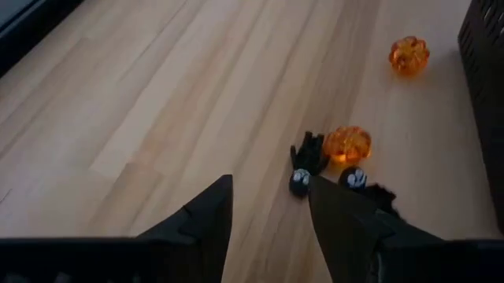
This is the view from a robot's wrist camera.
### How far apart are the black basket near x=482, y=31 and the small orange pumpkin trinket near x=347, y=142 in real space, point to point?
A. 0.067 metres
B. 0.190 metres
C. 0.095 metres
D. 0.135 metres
C

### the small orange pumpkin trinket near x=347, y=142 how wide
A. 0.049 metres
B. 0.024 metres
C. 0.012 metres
B

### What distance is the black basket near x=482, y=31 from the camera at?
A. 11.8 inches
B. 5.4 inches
B

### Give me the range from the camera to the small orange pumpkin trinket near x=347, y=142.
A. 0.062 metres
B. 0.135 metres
B

